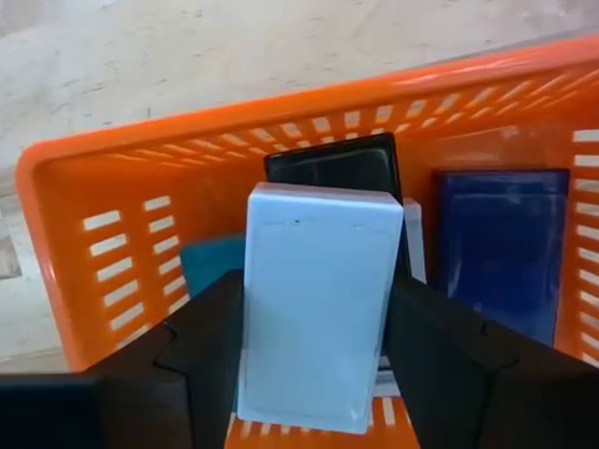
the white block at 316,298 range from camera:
10 centimetres
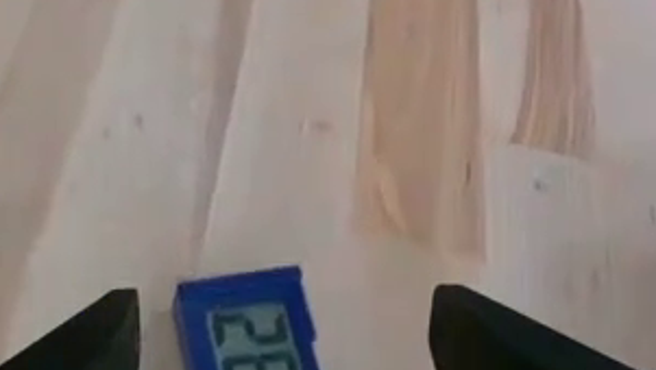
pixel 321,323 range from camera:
20 centimetres
